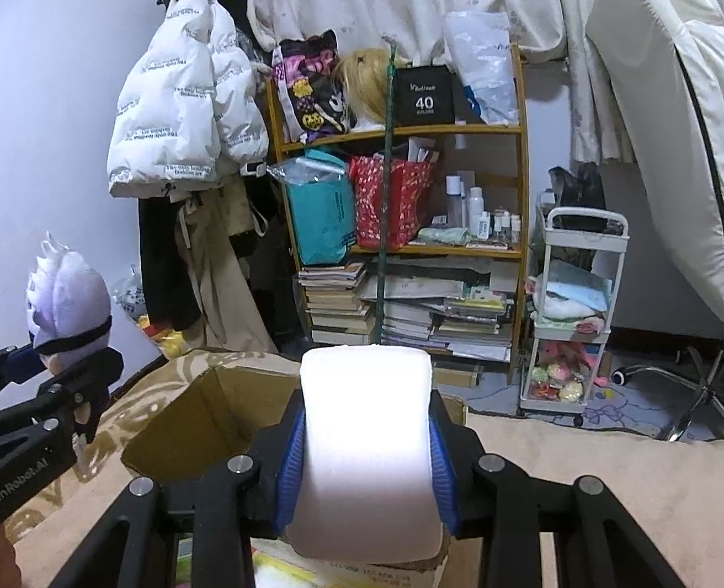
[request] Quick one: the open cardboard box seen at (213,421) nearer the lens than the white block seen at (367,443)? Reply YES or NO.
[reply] NO
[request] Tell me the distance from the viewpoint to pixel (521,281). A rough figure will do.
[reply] About 33 in
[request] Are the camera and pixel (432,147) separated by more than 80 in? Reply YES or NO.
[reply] NO
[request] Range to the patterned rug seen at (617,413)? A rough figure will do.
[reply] About 29 in
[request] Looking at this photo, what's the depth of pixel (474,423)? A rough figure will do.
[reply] About 14 in
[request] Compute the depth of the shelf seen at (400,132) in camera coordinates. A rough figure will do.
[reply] About 31 in
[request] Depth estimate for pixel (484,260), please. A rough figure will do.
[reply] About 36 in
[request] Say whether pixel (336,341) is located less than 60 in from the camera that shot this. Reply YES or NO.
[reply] YES
